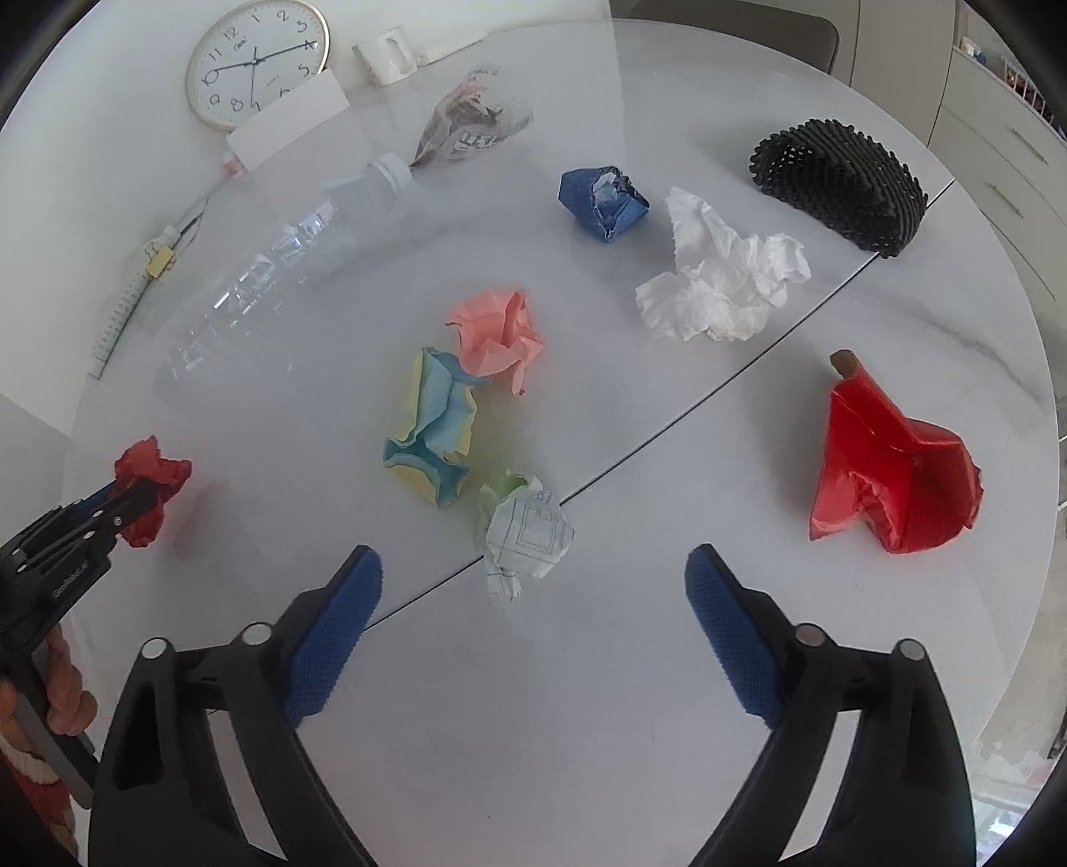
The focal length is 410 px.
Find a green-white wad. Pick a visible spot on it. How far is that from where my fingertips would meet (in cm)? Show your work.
Where the fingertips would meet: pixel (536, 553), depth ≈ 12.9 cm
Green-white wad: pixel (527, 534), depth ≈ 11.5 cm
Forward = object depth - fingertip depth = 11.5 - 12.9 = -1.4 cm
Right of the fingertips ≈ -0.3 cm
Down from the fingertips ≈ -1.0 cm
Straight-line distance = sqrt(forward^2 + right^2 + down^2) = sqrt((-1.4)^2 + (-0.3)^2 + (-1.0)^2) = 1.7 cm
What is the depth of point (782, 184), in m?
0.180
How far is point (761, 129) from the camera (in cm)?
22.5
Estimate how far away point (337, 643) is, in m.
0.080
